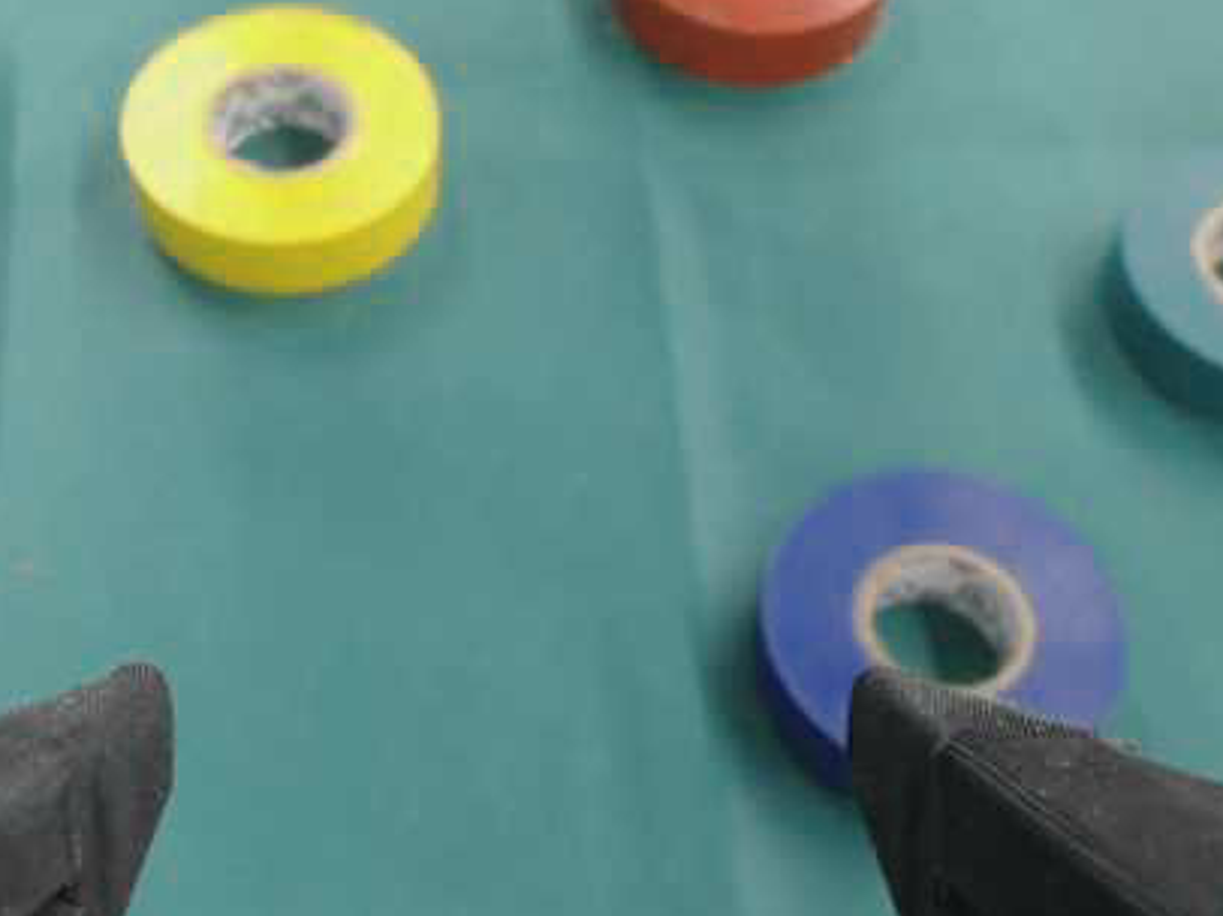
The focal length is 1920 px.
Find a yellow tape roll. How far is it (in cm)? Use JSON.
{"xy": [257, 227], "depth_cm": 43.9}
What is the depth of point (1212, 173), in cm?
46.2
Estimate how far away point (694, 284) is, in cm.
45.9
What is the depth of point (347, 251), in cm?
44.6
